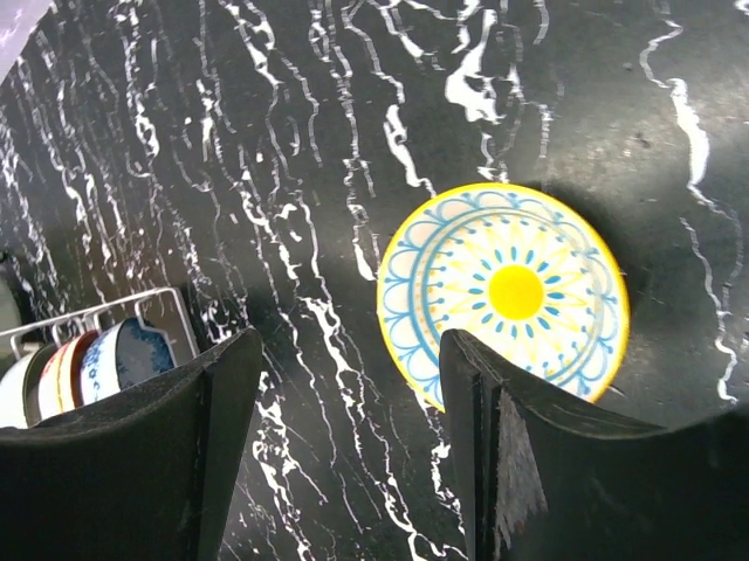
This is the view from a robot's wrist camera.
The sideways correction needed to align the end effector with the blue-patterned bowl @ (x=131, y=353) is 21 centimeters left.
The blue-patterned bowl @ (x=131, y=353) lies ahead of the gripper tips, along the gripper axis, by 14 centimeters.
